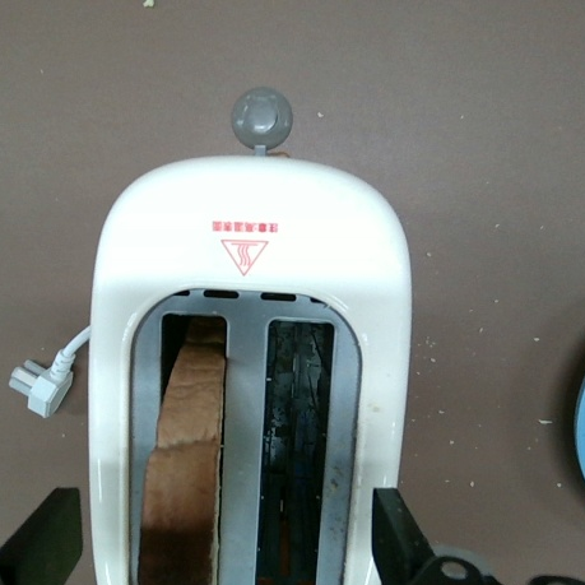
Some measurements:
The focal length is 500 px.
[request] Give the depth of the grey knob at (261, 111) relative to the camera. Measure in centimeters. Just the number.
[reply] 19.1
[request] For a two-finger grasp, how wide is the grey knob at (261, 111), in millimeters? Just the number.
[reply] 24
